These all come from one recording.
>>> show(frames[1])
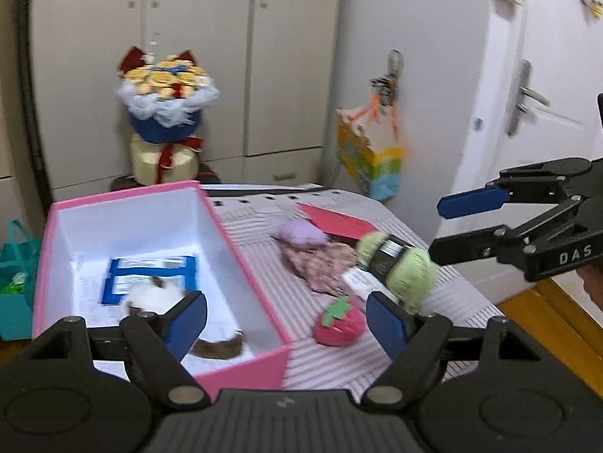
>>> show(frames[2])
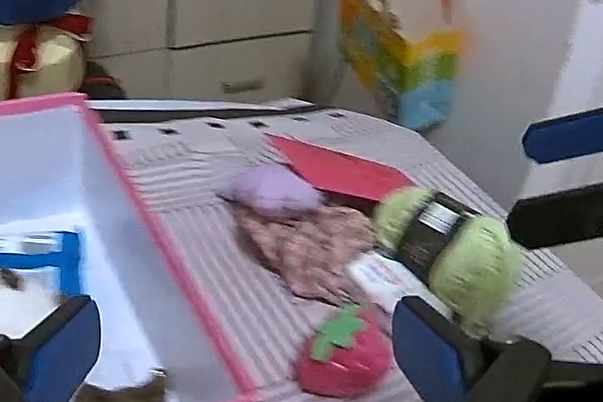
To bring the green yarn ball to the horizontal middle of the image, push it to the left.
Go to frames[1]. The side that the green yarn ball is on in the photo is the right.
